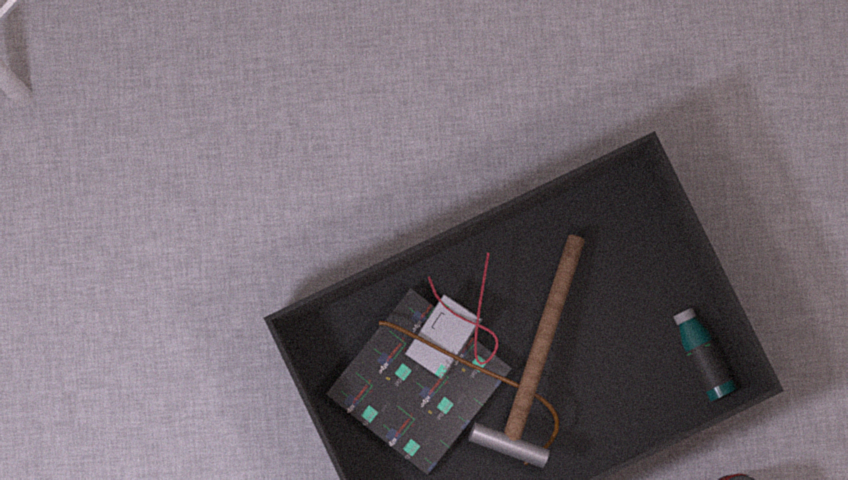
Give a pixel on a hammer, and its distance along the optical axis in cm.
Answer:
(534, 368), 334.7 cm

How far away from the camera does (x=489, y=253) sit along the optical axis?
3.455 meters

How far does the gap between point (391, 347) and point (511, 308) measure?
0.613ft

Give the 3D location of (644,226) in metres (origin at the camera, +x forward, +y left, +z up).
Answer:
(3.459, -0.320, 0.020)

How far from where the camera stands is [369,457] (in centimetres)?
342.1

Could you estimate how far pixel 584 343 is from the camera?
11.286ft

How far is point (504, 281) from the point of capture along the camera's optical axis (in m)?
3.450

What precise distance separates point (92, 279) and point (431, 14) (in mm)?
627

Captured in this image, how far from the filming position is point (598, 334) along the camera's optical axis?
11.290 feet

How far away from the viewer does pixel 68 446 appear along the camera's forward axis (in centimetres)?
342.6

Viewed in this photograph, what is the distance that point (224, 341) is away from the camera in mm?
3443

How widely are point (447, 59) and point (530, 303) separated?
0.378m

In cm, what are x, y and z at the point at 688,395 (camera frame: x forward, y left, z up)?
(343.1, -38.0, -22.4)

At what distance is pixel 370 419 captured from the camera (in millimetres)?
3388

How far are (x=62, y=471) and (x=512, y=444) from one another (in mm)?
653
